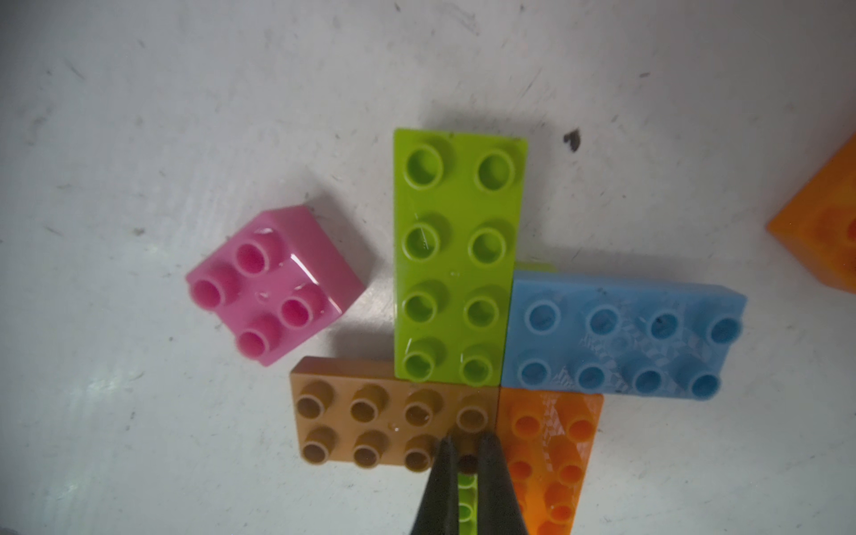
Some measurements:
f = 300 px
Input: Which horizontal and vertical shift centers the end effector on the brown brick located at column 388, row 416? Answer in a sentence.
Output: The sideways and vertical offset from the gripper's axis to the brown brick located at column 388, row 416 is 1.9 cm to the left and 1.1 cm up.
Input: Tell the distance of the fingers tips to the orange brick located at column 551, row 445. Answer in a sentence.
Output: The distance separating the orange brick located at column 551, row 445 from the fingertips is 3.1 cm.
